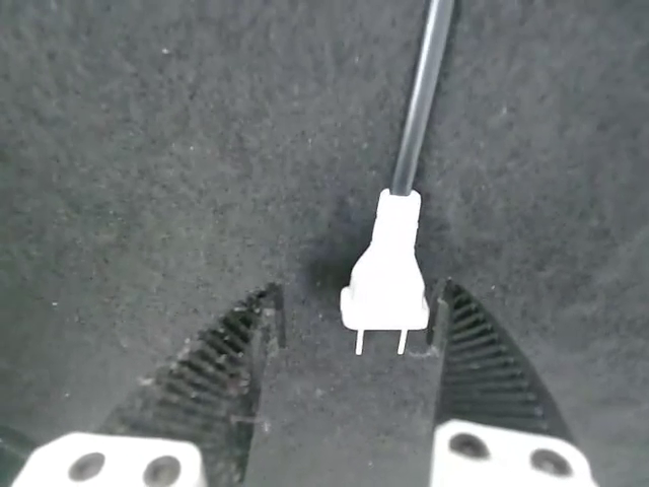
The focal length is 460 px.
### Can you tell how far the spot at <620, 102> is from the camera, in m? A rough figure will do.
About 0.10 meters.

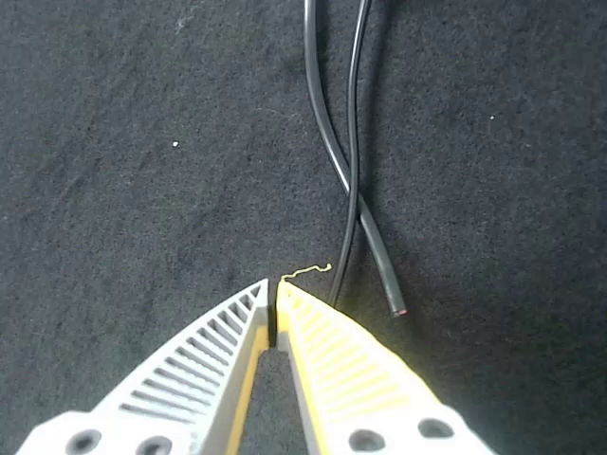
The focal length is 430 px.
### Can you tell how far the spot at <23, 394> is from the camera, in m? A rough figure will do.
About 0.19 meters.

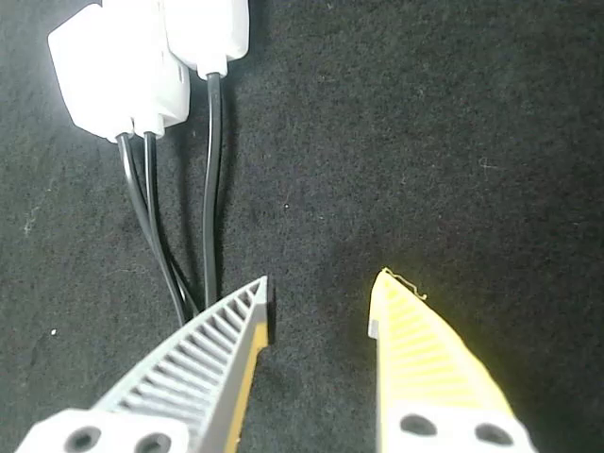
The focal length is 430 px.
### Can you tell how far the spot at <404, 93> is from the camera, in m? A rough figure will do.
About 0.15 meters.

